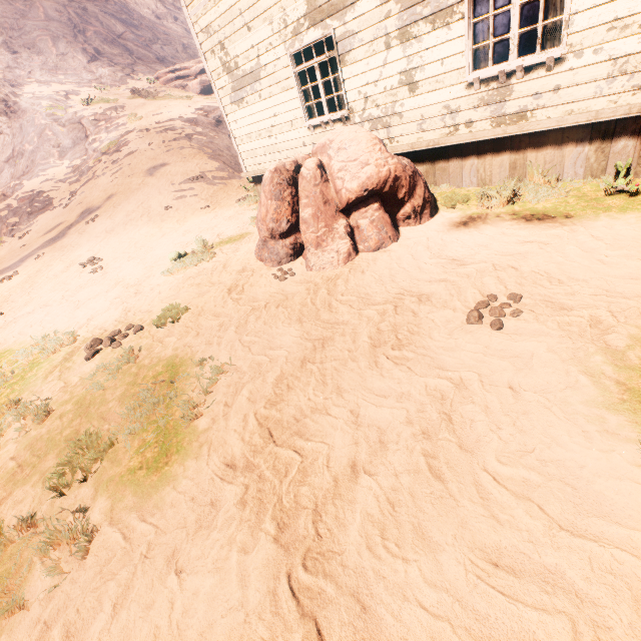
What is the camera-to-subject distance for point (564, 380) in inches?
97.9

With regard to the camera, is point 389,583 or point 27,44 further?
point 27,44

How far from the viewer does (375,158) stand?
5316 mm

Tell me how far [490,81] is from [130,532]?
25.3 ft

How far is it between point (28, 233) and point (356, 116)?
19790 mm

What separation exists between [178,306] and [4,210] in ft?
74.3

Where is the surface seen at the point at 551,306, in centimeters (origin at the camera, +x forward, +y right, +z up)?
(320, 231, 14)

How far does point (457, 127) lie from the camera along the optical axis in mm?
6121

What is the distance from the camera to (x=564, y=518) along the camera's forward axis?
180 cm

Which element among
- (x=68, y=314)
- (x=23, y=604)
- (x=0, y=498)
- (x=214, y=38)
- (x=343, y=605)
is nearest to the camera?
(x=343, y=605)

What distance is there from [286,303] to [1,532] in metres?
3.60

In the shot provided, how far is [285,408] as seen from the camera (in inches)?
120

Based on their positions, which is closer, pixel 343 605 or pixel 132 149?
pixel 343 605

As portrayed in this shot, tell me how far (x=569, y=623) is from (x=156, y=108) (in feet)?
98.3

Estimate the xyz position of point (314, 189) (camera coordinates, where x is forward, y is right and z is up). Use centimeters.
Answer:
(547, -9, 223)

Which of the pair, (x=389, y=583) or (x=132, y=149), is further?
(x=132, y=149)

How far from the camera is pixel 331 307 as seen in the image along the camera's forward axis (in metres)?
4.31

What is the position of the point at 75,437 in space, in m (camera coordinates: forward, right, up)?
(3.38, -2.58, -1.23)

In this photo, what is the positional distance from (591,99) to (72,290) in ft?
37.6

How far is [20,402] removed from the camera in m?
4.36

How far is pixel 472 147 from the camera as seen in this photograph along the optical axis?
20.5 ft

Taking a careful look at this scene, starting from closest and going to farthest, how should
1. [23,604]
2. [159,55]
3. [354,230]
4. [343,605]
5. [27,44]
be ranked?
1. [343,605]
2. [23,604]
3. [354,230]
4. [27,44]
5. [159,55]

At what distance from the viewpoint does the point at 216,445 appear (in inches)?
114
